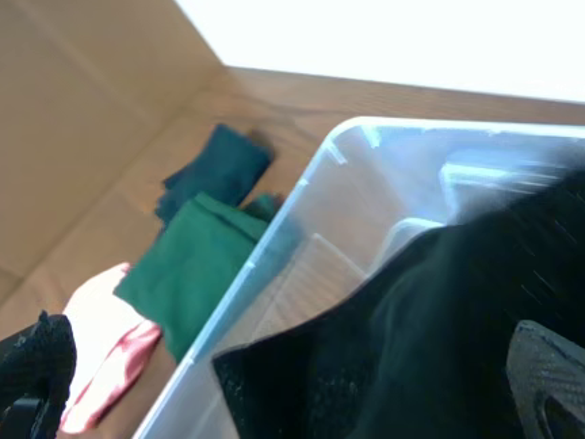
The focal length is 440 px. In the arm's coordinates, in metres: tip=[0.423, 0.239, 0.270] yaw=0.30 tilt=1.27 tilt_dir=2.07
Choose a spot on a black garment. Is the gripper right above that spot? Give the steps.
Black garment: at (536, 248)
Going straight down, the gripper lands: below the image
Offset right in the image ≈ 0.059 m
Offset up in the image ≈ 0.114 m
Image right, in the arm's axes = (cos(yaw), sin(yaw)) = (cos(0.30), sin(0.30)) = (0.955, 0.296)
Image up, in the arm's axes = (-sin(yaw), cos(yaw)) = (-0.296, 0.955)
Move = offset right × image right + offset up × image up = 0.059 × (0.955, 0.296) + 0.114 × (-0.296, 0.955) = (0.023, 0.126) m
Goal = tip + move = (0.423, 0.239) + (0.023, 0.126) = (0.446, 0.365) m
Length of the move = √(0.023² + 0.126²) = 0.128 m
Lined up (within 0.02 m)? 0.128 ≥ 0.02, so no
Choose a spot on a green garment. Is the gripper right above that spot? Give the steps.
Green garment: at (174, 287)
Going straight down, the gripper lands: below the image
Offset right in the image ≈ -0.283 m
Offset up in the image ≈ 0.221 m
Image right, in the arm's axes = (cos(yaw), sin(yaw)) = (cos(0.30), sin(0.30)) = (0.955, 0.296)
Image up, in the arm's axes = (-sin(yaw), cos(yaw)) = (-0.296, 0.955)
Move = offset right × image right + offset up × image up = -0.283 × (0.955, 0.296) + 0.221 × (-0.296, 0.955) = (-0.336, 0.127) m
Goal = tip + move = (0.423, 0.239) + (-0.336, 0.127) = (0.087, 0.366) m
Length of the move = √((-0.336)² + 0.127²) = 0.359 m
Lined up (within 0.02 m)? 0.359 ≥ 0.02, so no
